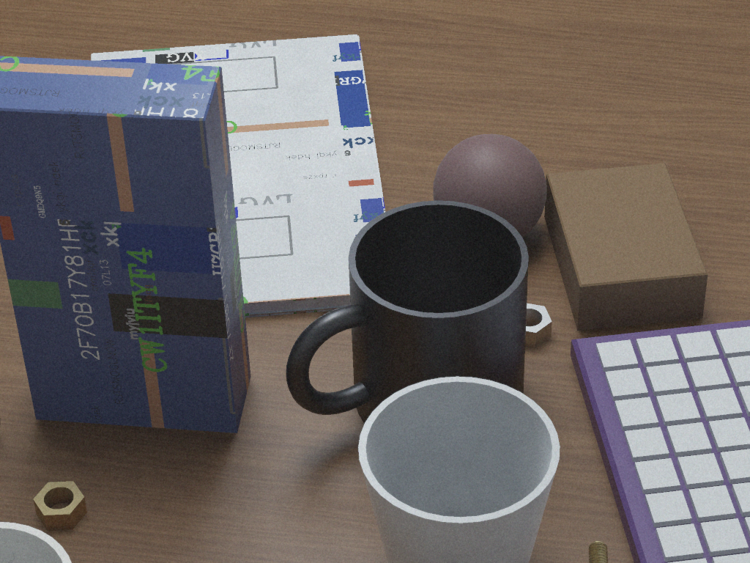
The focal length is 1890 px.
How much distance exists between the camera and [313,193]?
978 millimetres

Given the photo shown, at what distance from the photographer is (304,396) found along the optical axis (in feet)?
2.711

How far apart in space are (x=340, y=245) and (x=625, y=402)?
0.178 m

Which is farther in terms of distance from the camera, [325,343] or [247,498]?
[325,343]

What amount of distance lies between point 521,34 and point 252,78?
0.162 m

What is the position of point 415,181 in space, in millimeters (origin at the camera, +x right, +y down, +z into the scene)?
(21, -53, 998)

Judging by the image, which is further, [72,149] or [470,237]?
[470,237]

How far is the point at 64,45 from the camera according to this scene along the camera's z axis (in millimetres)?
1102

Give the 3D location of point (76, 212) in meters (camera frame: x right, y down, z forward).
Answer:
(-0.124, -0.029, 0.785)

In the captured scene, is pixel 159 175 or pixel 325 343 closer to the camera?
pixel 159 175

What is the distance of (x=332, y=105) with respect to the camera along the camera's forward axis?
103.5 centimetres

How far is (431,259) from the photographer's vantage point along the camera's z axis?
872 mm

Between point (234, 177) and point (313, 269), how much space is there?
86mm

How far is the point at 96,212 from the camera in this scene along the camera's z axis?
0.784 m

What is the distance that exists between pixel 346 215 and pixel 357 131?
0.071 meters

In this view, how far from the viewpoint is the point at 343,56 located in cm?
107.0

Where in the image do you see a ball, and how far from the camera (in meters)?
(494, 179), 0.917 meters

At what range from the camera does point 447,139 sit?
1.025 metres
